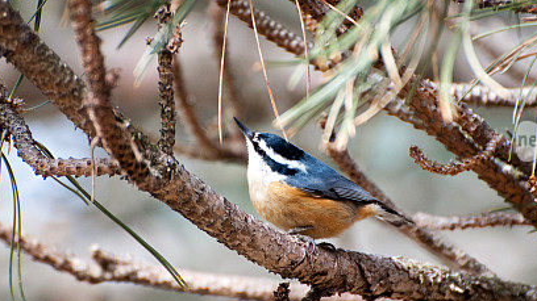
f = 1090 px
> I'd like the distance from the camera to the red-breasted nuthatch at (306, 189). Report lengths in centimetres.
56.9 centimetres.
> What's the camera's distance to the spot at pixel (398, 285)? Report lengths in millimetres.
424 millimetres.
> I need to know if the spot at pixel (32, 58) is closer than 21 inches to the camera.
Yep.
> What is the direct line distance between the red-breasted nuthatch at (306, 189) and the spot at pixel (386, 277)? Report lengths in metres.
0.152 metres.
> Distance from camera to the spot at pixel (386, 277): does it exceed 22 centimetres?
Yep.
